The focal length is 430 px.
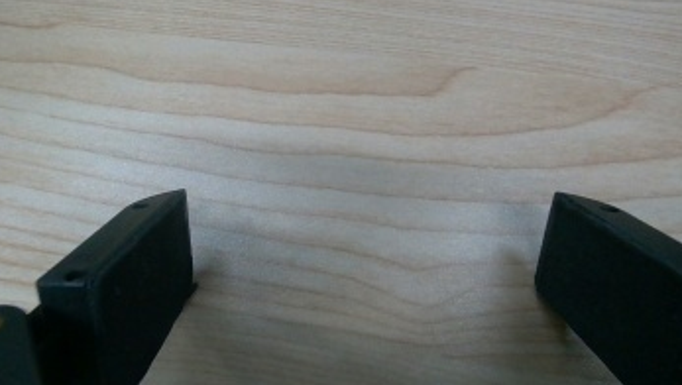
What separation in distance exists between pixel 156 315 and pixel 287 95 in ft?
0.246

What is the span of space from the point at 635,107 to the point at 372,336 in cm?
10.3

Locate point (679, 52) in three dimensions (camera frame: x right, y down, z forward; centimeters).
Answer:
(10.6, -4.4, 13.9)

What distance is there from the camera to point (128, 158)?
11.4cm

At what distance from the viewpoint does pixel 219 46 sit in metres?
0.135

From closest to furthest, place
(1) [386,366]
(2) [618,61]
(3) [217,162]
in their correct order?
1. (1) [386,366]
2. (3) [217,162]
3. (2) [618,61]

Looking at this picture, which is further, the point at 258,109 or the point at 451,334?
the point at 258,109

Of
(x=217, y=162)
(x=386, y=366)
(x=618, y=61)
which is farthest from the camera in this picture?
(x=618, y=61)

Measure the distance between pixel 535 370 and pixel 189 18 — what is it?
0.142 m

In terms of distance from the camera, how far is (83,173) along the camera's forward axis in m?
0.112

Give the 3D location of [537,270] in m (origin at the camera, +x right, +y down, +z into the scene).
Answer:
(0.046, 0.018, 0.102)

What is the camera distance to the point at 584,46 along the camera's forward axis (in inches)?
5.48

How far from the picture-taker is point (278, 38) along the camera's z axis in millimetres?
137

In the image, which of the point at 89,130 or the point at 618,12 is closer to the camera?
the point at 89,130

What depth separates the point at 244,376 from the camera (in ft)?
0.295

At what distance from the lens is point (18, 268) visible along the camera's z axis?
0.099m

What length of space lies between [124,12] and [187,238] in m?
0.099

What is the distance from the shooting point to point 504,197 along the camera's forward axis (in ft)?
0.370

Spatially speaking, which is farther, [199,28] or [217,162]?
[199,28]

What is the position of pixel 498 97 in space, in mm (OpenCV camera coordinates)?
(46, -28, 128)

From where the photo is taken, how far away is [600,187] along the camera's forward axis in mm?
115

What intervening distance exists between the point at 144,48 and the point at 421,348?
4.75 inches

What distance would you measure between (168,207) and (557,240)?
7.5 centimetres
